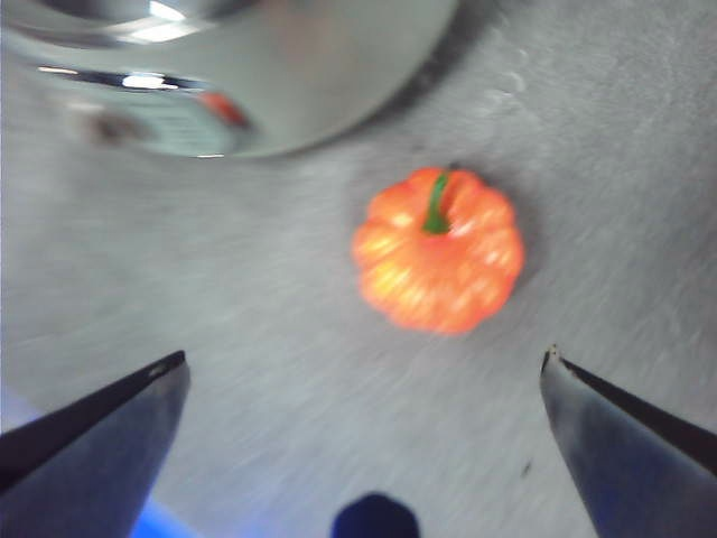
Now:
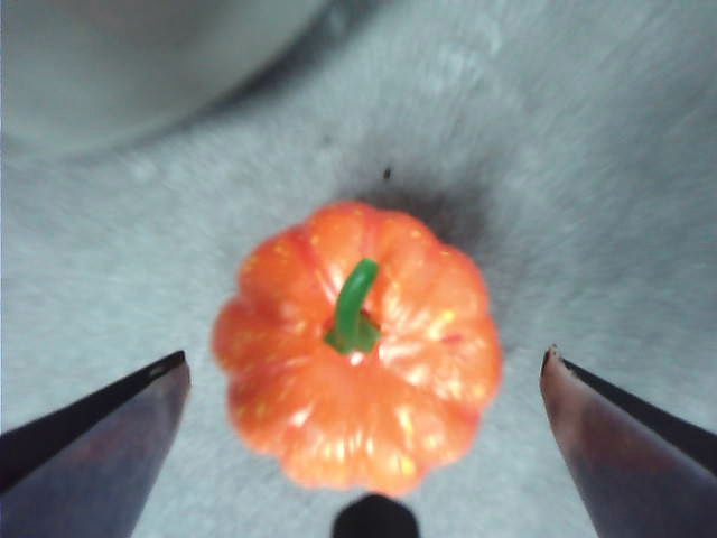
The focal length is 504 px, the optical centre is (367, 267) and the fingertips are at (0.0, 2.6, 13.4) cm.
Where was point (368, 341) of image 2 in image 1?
[442, 227]
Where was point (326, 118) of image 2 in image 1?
[417, 135]
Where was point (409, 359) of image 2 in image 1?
[465, 238]
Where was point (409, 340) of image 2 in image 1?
[465, 229]
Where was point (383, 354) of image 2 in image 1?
[451, 238]
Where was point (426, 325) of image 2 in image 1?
[475, 220]
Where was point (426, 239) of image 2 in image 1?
[476, 180]
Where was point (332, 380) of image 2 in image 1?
[422, 253]
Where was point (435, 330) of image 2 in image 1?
[480, 223]
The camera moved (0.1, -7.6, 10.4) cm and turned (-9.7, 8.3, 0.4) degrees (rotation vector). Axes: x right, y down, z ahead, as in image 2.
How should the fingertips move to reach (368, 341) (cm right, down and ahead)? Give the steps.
Match in image 1: (442, 227)
Lens distortion: small
Corrected for the turn = (442, 227) rotated by (9.7, -8.3, -0.4) degrees = (369, 140)
Parallax in y = 140 - 341 = -201 px
Pixels from centre = 140 - 267 = -127 px
Depth = (focal length · move down - pixels from centre · move ahead) / parallax = (504 · (-7.6) - (-127) · 10.4) / (-201) = (-3830.4 - (-1320.8)) / (-201) = -2509.6 / (-201) = 12.5 cm
Right of the camera = (x - centre x) · depth / focal length = (368 - 367) · 12.5 / 504 = 0.0 cm
Down from the camera = (y - centre y) · depth / focal length = (341 - 267) · 12.5 / 504 = 1.8 cm
Offset = (right, down, depth) - fingertips = (0.0, 1.8, 12.5) - (0.0, 2.6, 13.4) = (0.0, -0.8, -0.9) cm
Between the fingers? maybe
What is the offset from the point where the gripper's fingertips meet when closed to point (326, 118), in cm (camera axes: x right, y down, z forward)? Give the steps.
Match in image 1: (417, 135)
Lens distortion: small
Corrected for the turn = (417, 135) rotated by (9.7, -8.3, -0.4) degrees = (343, 39)
Parallax in y = 39 - 118 = -79 px
Pixels from centre = 39 - 267 = -228 px
Depth = (focal length · move down - pixels from centre · move ahead) / parallax = (504 · (-7.6) - (-228) · 10.4) / (-79) = (-3830.4 - (-2371.2)) / (-79) = -1459.2 / (-79) = 18.5 cm
Right of the camera = (x - centre x) · depth / focal length = (326 - 367) · 18.5 / 504 = -1.5 cm
Down from the camera = (y - centre y) · depth / focal length = (118 - 267) · 18.5 / 504 = -5.5 cm
Offset = (right, down, depth) - fingertips = (-1.5, -5.5, 18.5) - (0.0, 2.6, 13.4) = (-1.5, -8.1, 5.1) cm
Between the fingers? no
